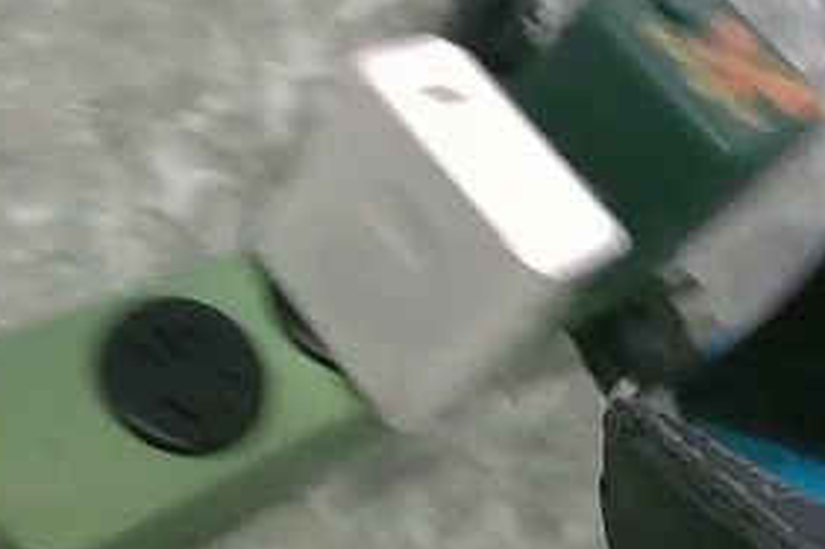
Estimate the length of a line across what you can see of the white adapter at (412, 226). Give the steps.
Physical span ≈ 6.1 cm
Opposite edges: (307, 318), (531, 124)
Span in the image = √((531 - 307)² + (318 - 124)²) = 296 px
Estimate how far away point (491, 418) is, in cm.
31.8
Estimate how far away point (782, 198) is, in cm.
47.0
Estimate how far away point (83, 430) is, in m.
0.211
